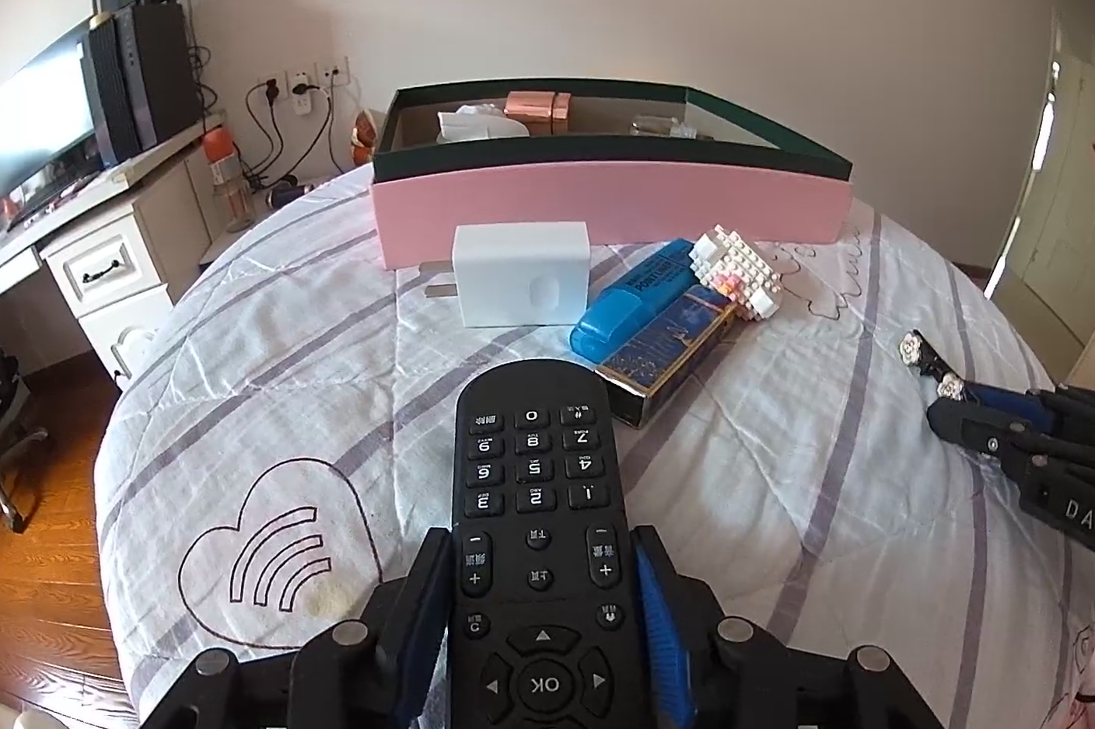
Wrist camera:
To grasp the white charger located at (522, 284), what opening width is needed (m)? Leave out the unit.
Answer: 0.048
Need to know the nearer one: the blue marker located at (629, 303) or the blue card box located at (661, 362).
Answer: blue card box
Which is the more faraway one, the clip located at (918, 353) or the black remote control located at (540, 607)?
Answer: clip
